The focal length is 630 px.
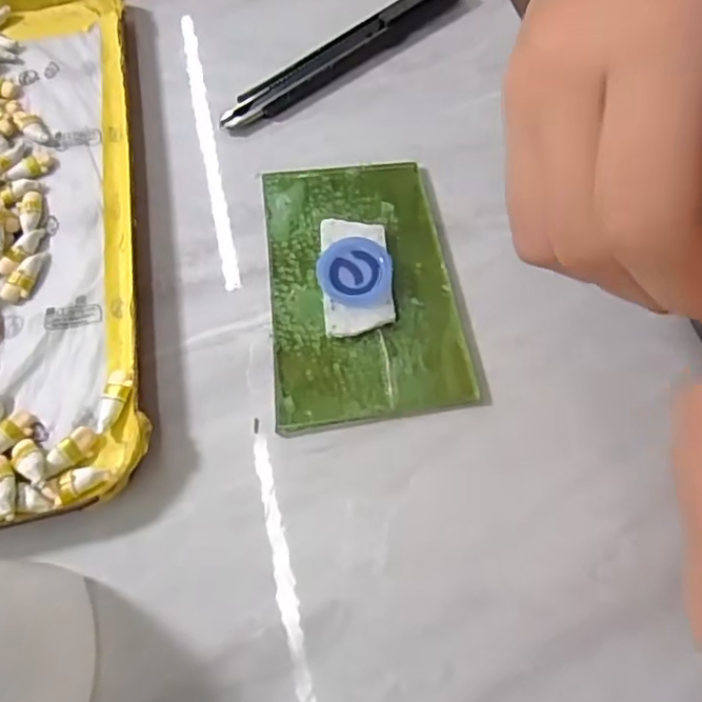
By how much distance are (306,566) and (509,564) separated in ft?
0.203

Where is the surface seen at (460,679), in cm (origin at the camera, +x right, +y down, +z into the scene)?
(3.1, 9.1, 19.1)

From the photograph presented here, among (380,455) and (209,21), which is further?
(209,21)

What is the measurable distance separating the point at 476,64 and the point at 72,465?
0.759 feet

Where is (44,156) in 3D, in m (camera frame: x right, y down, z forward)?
(-0.129, -0.082, 0.257)

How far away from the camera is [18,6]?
28.6cm

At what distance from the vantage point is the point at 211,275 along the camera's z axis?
0.241 m

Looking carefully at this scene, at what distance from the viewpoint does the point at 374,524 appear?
0.207 metres

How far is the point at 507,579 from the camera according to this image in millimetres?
200

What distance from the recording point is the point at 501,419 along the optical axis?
217 mm

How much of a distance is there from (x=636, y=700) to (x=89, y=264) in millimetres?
225

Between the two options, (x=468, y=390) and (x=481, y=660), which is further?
(x=468, y=390)

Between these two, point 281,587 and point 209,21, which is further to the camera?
point 209,21

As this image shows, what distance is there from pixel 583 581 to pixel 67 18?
32.4 centimetres

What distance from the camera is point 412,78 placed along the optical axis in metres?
0.274

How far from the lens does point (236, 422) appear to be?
0.220 m

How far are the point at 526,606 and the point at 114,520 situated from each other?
12.9cm

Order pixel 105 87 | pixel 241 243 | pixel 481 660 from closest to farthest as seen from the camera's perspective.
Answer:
1. pixel 481 660
2. pixel 241 243
3. pixel 105 87

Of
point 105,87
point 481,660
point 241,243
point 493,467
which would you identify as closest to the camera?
point 481,660

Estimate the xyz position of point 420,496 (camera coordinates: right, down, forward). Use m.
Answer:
(0.022, 0.046, 0.210)

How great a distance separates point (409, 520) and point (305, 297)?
8.4cm

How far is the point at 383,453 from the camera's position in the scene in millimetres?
215

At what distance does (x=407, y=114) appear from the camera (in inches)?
10.48
